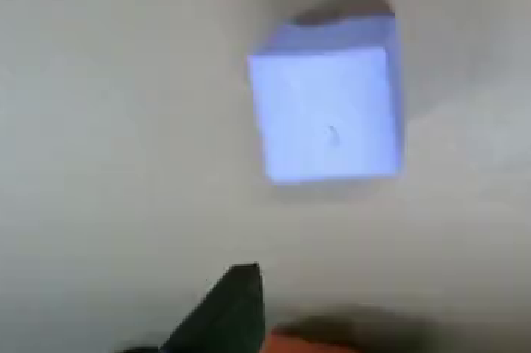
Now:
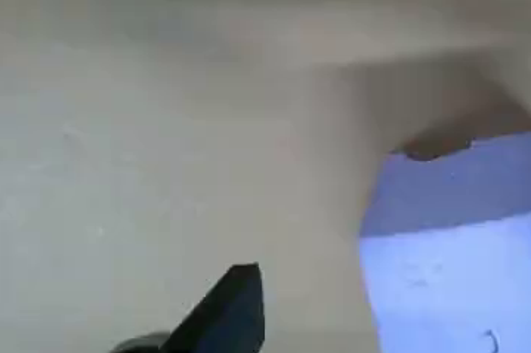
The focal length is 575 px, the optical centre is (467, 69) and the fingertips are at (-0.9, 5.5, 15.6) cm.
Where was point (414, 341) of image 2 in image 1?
[285, 122]
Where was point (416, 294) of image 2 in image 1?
[286, 92]
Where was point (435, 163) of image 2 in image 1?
[314, 29]
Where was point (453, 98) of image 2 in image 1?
out of view
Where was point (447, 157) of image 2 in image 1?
[323, 26]
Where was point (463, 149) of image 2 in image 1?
[335, 23]
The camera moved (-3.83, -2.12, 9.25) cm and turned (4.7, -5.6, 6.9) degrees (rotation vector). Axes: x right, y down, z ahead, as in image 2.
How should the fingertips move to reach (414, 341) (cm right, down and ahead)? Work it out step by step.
Same point in image 1: (285, 122)
Lens distortion: small
Corrected for the turn = (285, 122) rotated by (-4.7, 5.6, -6.9) degrees = (354, 186)
Disparity in y = 186 - 341 = -155 px
Pixels from centre = 186 - 69 = 117 px
Depth = (focal length * move down - pixels from centre * move ahead) / disparity = (575 * (-2.12) - 117 * 9.25) / (-155) = (-1219 - 1082.25) / (-155) = -2301.25 / (-155) = 14.8 cm
Right of the camera = (x - centre x) * depth / focal length = (414 - 467) * 14.8 / 575 = -1.4 cm
Down from the camera = (y - centre y) * depth / focal length = (341 - 69) * 14.8 / 575 = 7.0 cm
From the fingertips = (right, down, depth) - fingertips = (-1.4, 7.0, 14.8) - (-0.9, 5.5, 15.6) = (-0.5, 1.5, -0.8) cm
Between the fingers? maybe
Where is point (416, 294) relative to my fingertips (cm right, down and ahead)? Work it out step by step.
Same point in image 1: (286, 92)
Lens distortion: small
Corrected for the turn = (286, 92) rotated by (-4.7, 5.6, -6.9) degrees = (352, 156)
Disparity in y = 156 - 294 = -138 px
Pixels from centre = 156 - 69 = 87 px
Depth = (focal length * move down - pixels from centre * move ahead) / disparity = (575 * (-2.12) - 87 * 9.25) / (-138) = (-1219 - 804.75) / (-138) = -2023.75 / (-138) = 14.7 cm
Right of the camera = (x - centre x) * depth / focal length = (416 - 467) * 14.7 / 575 = -1.3 cm
Down from the camera = (y - centre y) * depth / focal length = (294 - 69) * 14.7 / 575 = 5.8 cm
From the fingertips = (right, down, depth) - fingertips = (-1.3, 5.8, 14.7) - (-0.9, 5.5, 15.6) = (-0.4, 0.3, -0.9) cm
Between the fingers? yes
